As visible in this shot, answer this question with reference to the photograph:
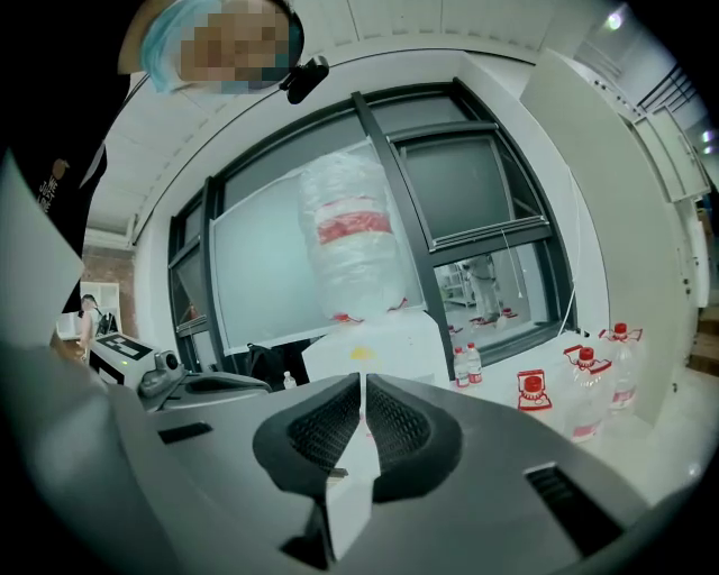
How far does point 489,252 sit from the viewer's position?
0.89 m

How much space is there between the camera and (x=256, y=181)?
4.524 ft

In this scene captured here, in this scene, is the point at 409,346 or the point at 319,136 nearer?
the point at 409,346

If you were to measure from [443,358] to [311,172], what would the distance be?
589mm

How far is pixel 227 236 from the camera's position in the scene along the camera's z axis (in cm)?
135.8

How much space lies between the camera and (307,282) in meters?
1.18

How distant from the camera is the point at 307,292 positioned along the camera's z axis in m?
1.18

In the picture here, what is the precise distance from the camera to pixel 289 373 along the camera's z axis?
1.02 m

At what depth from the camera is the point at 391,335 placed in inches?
13.47

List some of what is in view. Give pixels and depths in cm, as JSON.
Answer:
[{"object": "dispenser", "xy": [375, 348], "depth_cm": 34.6}]

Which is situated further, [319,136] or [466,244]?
[319,136]

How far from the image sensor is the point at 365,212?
413mm

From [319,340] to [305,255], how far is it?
91.4 cm

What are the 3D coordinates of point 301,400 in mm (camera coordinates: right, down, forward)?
(-32, 58, 74)

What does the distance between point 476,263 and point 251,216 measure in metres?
1.91

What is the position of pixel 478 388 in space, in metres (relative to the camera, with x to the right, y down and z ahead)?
(0.570, 0.510, 0.686)

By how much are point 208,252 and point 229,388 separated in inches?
75.78

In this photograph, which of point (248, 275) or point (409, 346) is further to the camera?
point (248, 275)
